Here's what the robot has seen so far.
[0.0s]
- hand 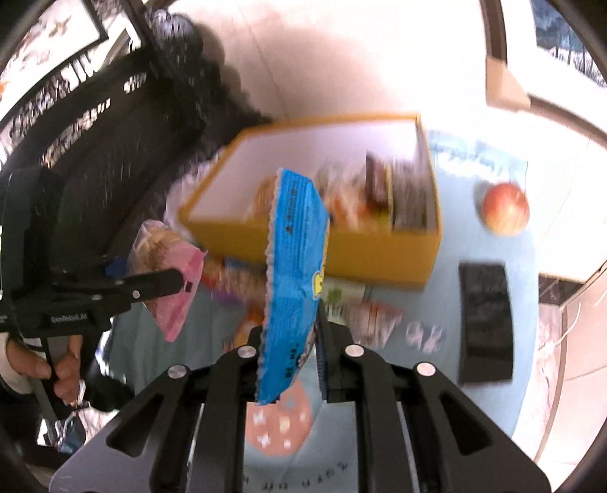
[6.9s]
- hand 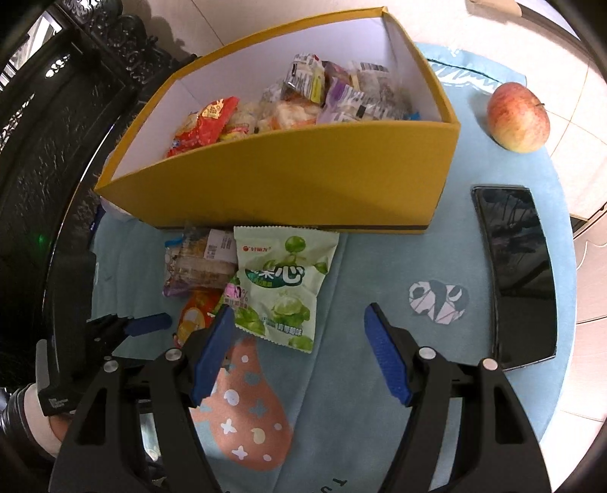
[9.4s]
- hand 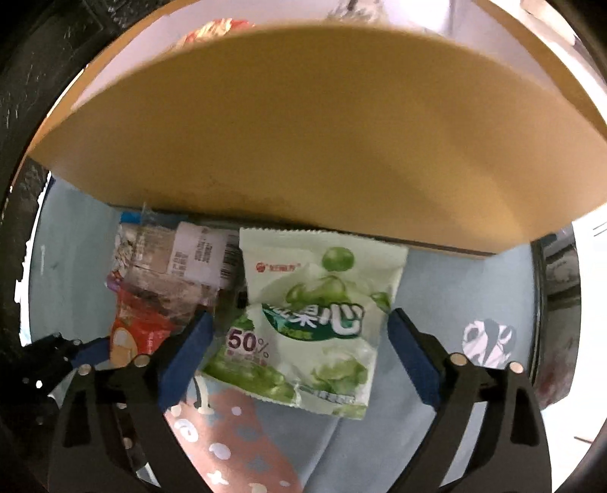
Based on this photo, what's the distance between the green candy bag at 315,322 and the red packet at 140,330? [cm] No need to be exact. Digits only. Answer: 11
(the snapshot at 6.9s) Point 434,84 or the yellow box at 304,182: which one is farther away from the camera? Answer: yellow box at 304,182
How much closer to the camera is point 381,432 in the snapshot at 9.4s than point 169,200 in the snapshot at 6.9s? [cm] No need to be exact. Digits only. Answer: 8
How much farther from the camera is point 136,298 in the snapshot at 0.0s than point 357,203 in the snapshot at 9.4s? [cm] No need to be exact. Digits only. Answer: 4
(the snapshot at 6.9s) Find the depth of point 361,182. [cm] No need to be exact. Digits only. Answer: 13
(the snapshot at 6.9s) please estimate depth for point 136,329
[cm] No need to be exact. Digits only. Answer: 18
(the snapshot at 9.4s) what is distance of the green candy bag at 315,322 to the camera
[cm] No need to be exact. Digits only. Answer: 10
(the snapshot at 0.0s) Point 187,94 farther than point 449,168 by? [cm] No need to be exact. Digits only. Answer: 9
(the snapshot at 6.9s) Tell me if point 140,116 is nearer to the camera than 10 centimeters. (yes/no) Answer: no
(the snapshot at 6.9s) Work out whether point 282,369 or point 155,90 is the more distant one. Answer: point 155,90
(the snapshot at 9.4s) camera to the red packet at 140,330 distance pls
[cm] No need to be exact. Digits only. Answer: 12
